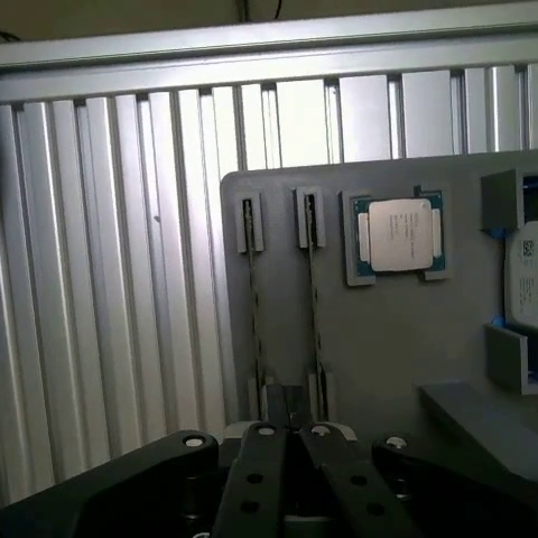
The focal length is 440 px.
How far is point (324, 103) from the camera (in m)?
0.279
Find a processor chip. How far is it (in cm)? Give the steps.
Position in the image: (402, 246)
Edge pixels: (402, 198), (402, 270)
Span in pixels = 270 - 198 = 72 px
Actual span ≈ 4.3 cm
Depth = focal length · actual span / span in pixels = 440 · 4.3 / 72 = 26.3 cm
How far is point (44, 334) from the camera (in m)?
0.292
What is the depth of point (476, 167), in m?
0.272
